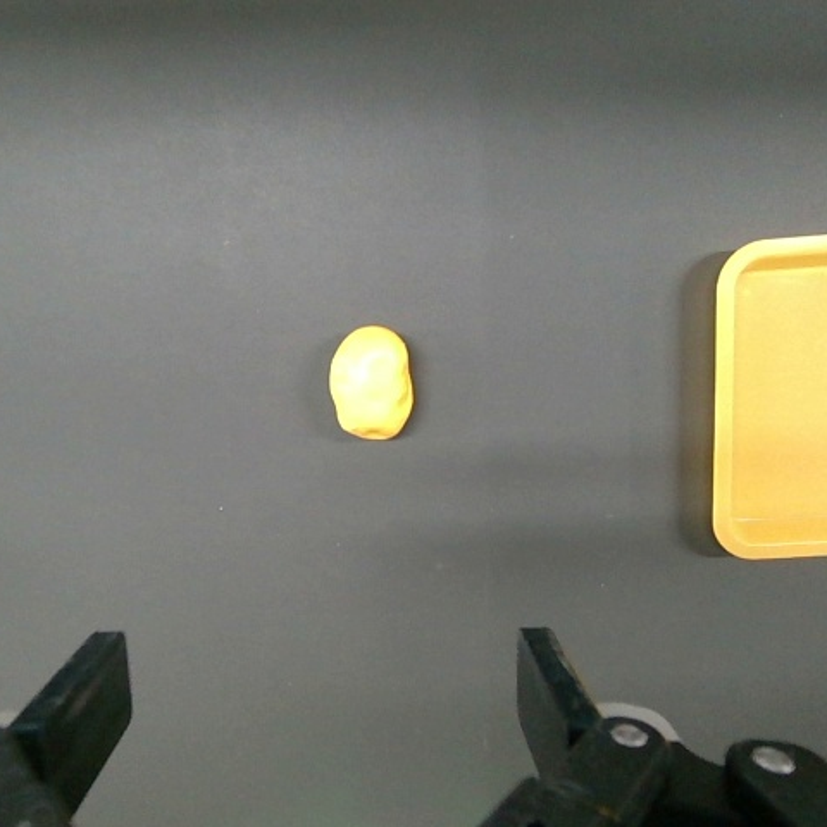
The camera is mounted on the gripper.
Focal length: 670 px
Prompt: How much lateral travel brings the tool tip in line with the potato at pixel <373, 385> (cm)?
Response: 1.4 centimeters to the right

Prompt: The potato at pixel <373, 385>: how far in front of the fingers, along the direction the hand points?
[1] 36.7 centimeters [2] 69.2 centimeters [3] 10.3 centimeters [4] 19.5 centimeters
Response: 1

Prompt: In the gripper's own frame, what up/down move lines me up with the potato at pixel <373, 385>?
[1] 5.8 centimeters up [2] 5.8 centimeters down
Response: 1

